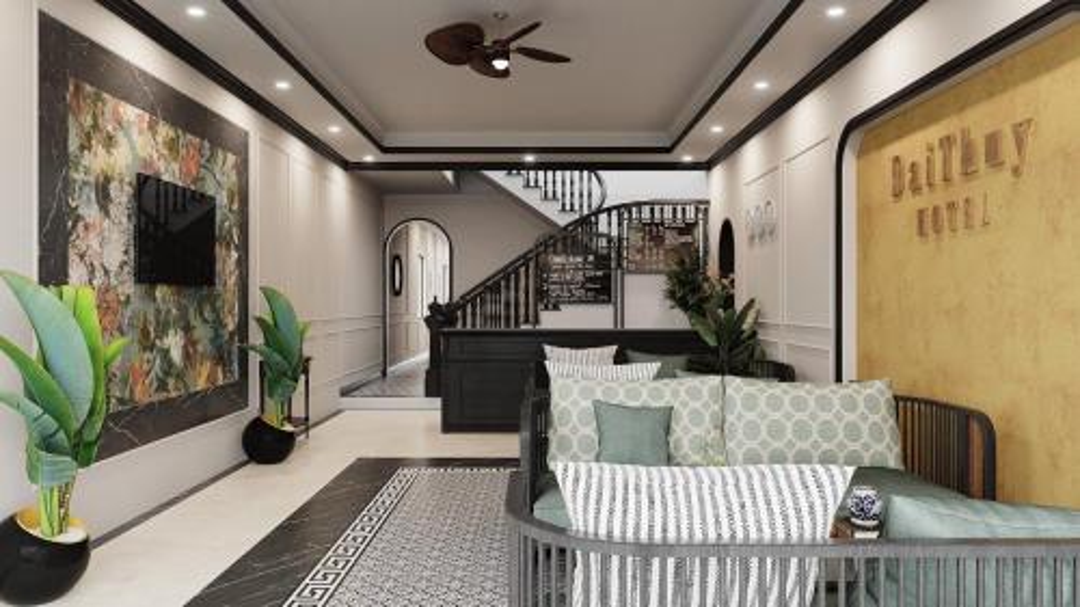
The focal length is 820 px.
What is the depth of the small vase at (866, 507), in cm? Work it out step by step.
Edge pixels: (864, 485), (864, 529)
Actual size ~ 11.3 cm
Size in the image = 529 - 485 = 44 px
Depth = focal length * actual size / size in the image = 820 * 11.3 / 44 = 210.6 cm
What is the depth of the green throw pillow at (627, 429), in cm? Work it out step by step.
Edge pixels: (596, 432), (670, 432)
Actual size ~ 31.3 cm
Size in the image = 670 - 596 = 74 px
Depth = focal length * actual size / size in the image = 820 * 31.3 / 74 = 346.8 cm
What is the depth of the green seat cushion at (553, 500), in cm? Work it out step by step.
Edge pixels: (549, 473), (567, 529)
Actual size ~ 22.9 cm
Size in the image = sqrt((567 - 549)**2 + (529 - 473)**2) = 59 px
Depth = focal length * actual size / size in the image = 820 * 22.9 / 59 = 318.3 cm
